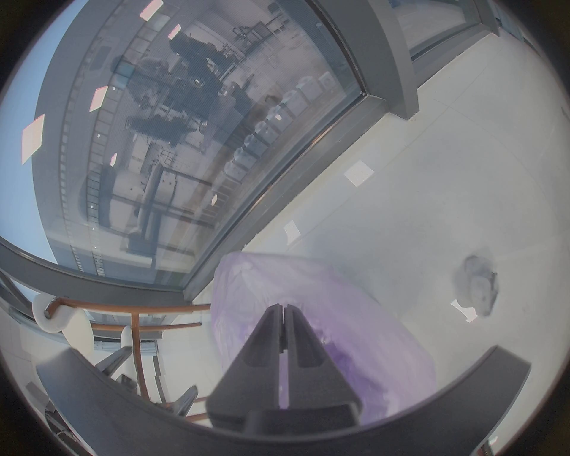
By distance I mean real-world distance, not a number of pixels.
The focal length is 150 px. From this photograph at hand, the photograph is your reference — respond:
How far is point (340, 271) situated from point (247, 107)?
1.683 ft

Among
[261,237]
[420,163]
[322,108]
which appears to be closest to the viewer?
[420,163]

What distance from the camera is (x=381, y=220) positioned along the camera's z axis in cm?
34.2

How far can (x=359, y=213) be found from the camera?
38.5cm

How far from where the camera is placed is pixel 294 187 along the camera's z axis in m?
0.523

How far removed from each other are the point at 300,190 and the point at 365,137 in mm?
281

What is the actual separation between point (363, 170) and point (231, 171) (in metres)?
0.431

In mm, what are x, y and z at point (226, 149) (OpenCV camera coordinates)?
(-183, -248, 440)

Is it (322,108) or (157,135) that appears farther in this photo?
(322,108)

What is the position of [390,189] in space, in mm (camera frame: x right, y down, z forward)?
(271, -99, 344)

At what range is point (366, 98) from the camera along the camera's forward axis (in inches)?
14.23

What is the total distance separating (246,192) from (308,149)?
29.0 centimetres

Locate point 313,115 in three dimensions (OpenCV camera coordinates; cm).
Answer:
(9.4, -37.6, 44.1)

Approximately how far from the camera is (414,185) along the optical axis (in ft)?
0.995

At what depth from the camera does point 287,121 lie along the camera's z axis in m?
0.435

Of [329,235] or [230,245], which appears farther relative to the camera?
[230,245]

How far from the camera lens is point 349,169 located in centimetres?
43.3

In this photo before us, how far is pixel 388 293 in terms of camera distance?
28.9cm

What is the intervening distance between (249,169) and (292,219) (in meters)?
0.239

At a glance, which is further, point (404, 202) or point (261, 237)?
point (261, 237)

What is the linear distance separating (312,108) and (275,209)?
0.371 meters

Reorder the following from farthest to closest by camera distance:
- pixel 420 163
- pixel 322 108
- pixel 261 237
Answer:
pixel 261 237 → pixel 322 108 → pixel 420 163

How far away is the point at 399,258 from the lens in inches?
11.58
